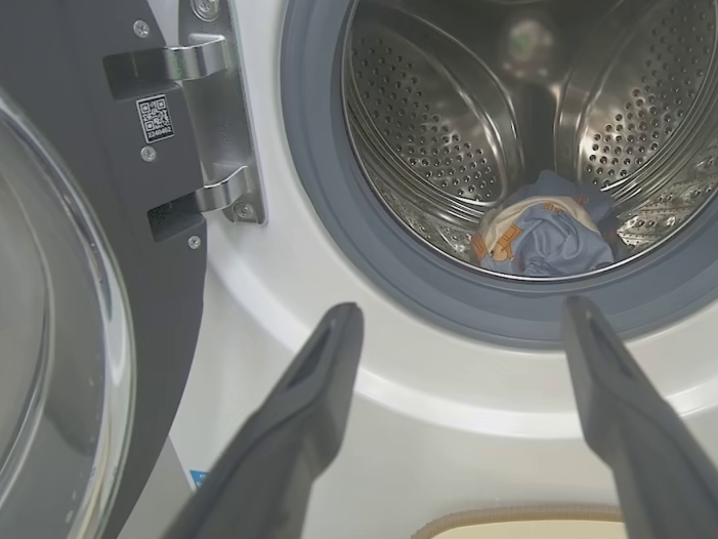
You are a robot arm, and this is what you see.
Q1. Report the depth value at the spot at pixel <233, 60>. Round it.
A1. 27 centimeters

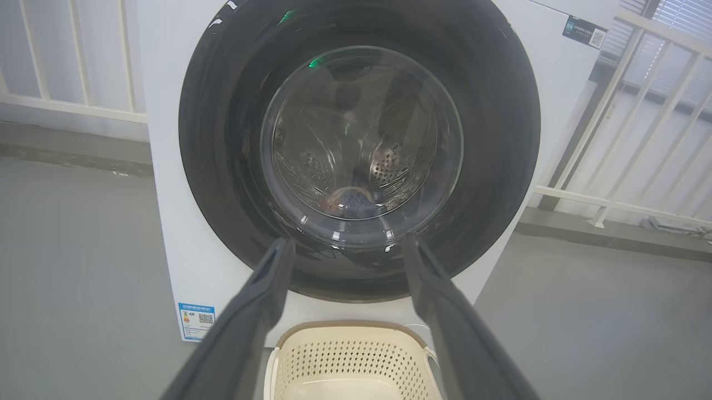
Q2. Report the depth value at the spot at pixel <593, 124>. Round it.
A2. 113 centimeters

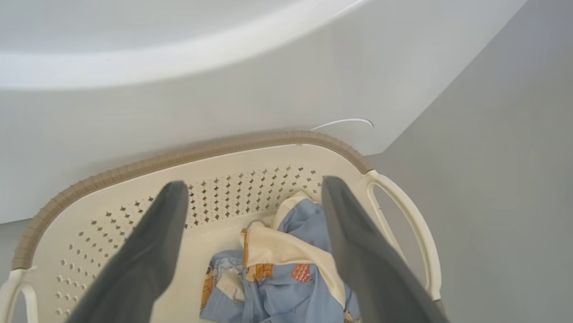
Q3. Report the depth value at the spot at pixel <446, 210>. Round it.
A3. 45 centimeters

